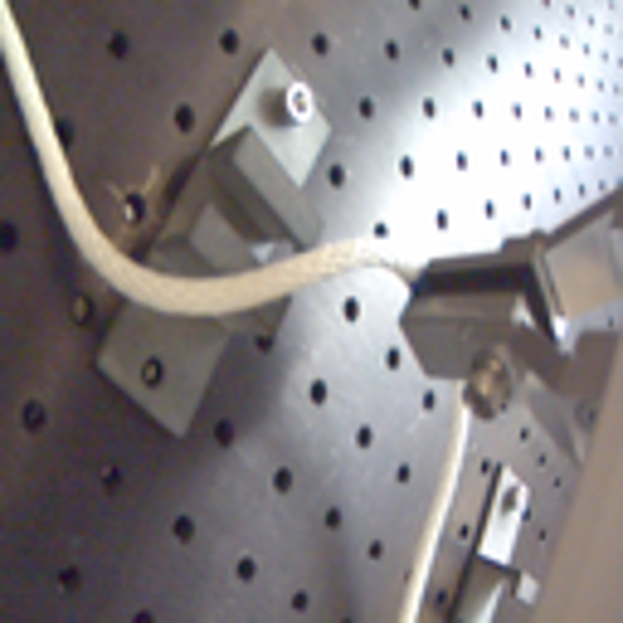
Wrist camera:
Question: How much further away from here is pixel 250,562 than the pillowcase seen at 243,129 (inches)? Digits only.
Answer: No pillowcase visible

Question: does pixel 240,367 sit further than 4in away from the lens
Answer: Yes

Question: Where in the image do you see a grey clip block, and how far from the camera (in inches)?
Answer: 226,226, 4.6in

